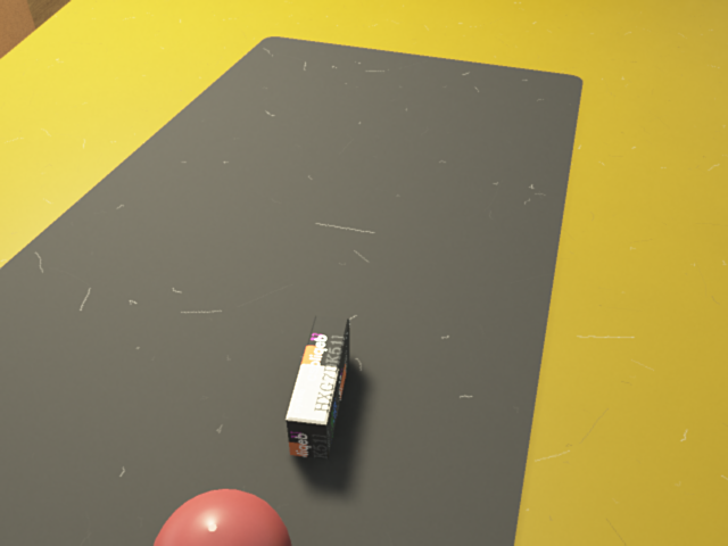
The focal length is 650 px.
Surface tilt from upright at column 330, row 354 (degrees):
90
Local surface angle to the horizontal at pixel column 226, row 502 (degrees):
28
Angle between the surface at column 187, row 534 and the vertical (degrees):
68
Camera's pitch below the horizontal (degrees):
41
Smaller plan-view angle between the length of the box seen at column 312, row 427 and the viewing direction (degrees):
8
